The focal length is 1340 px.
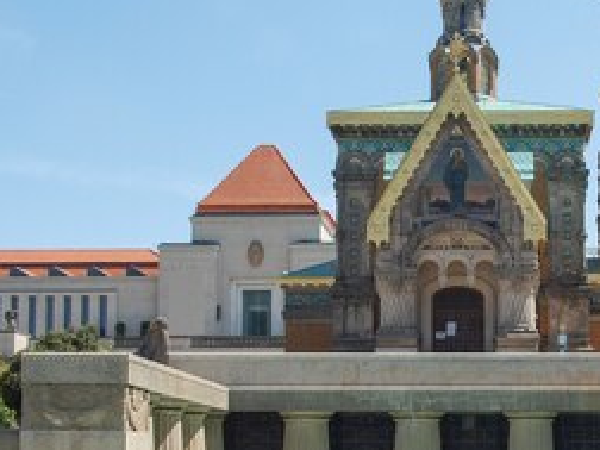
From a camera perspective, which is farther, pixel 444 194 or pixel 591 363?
pixel 444 194

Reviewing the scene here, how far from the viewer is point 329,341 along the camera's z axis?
170 ft

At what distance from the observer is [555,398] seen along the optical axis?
2767 cm

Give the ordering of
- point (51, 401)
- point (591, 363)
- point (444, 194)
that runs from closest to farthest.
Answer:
point (51, 401) < point (591, 363) < point (444, 194)

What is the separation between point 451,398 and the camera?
2784 cm

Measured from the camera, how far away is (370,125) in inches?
2121

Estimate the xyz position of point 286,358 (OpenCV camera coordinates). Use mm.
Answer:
(-299, 2954, 29821)

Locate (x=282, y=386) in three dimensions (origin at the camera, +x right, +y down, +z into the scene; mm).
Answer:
(-405, 3558, 29537)

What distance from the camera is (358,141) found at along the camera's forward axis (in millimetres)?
53967

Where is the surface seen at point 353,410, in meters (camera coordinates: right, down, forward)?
(1.11, 3.93, 28.24)

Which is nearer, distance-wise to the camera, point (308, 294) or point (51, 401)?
point (51, 401)

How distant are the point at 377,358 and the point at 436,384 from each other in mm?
1501

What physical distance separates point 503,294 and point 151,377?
26.7m

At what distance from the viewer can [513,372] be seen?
97.4ft

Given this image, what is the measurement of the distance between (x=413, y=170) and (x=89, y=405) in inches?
1134

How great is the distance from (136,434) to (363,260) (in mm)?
30765

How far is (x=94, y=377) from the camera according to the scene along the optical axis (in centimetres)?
1963

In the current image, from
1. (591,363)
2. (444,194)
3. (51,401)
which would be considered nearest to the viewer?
(51,401)

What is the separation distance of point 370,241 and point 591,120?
11.3 metres

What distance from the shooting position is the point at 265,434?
30.6 meters

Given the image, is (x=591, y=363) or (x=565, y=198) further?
(x=565, y=198)

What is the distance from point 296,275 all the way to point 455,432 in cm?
2287
